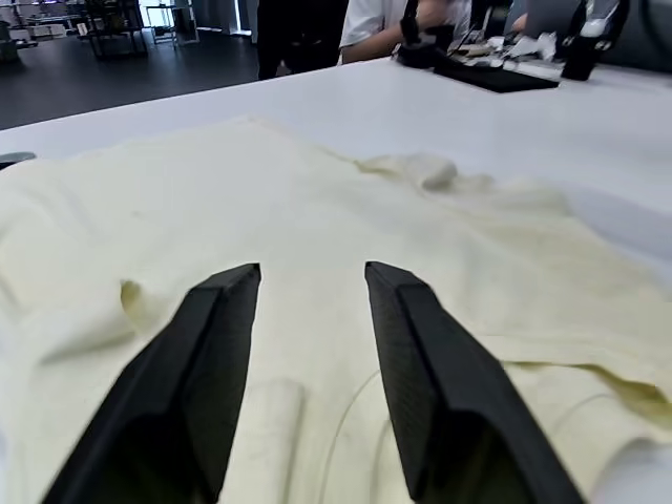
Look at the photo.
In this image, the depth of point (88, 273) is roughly 9 inches.
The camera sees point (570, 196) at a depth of 12 inches.
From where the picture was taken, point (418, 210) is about 11 inches away.
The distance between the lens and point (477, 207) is 11 inches.
